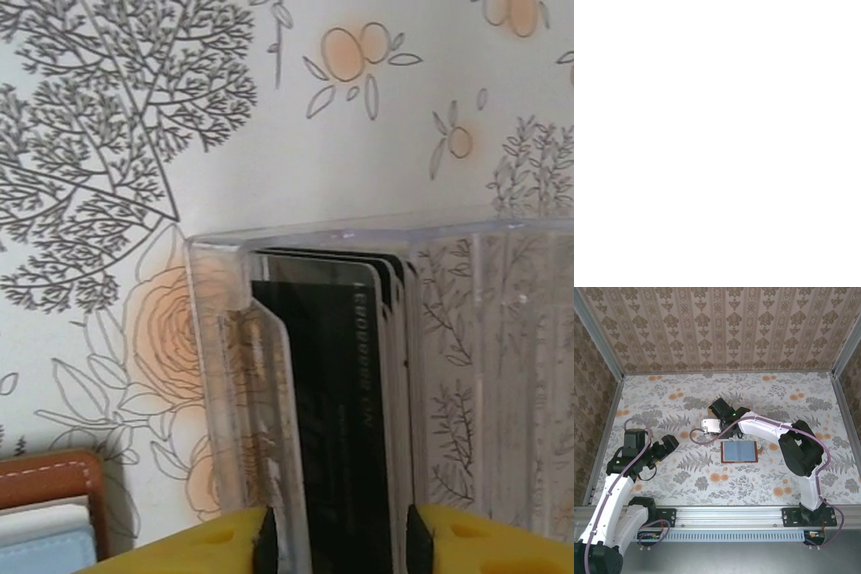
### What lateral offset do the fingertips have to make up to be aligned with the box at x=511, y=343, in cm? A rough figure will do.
right 6 cm

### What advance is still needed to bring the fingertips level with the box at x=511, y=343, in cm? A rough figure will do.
approximately 9 cm

